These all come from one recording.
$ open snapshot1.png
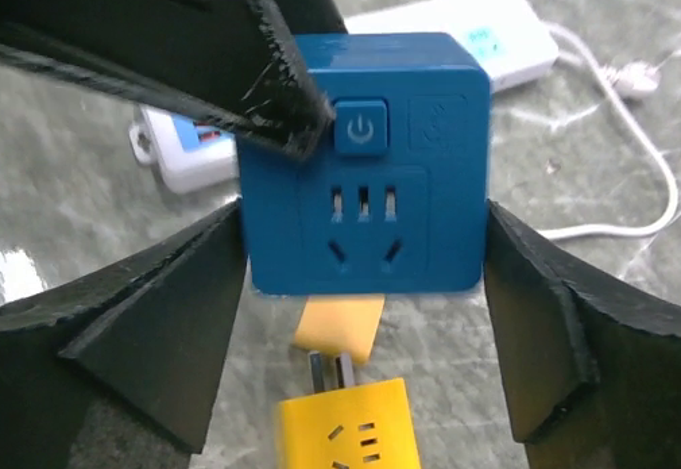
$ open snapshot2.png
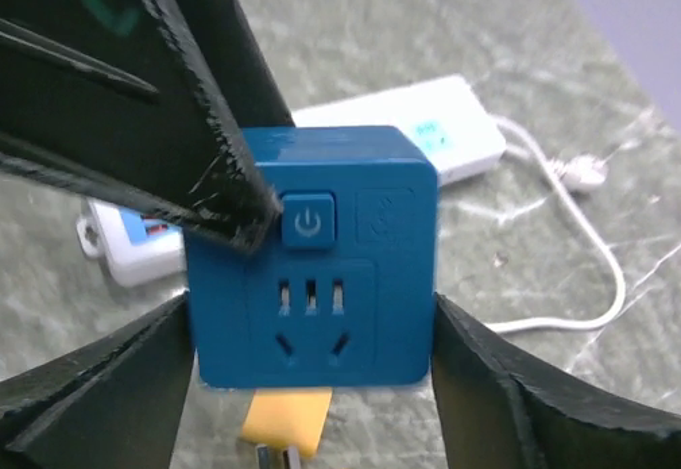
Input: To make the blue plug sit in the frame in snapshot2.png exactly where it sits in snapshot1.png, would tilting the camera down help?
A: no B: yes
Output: B
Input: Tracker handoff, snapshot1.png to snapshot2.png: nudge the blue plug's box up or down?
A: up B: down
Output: B
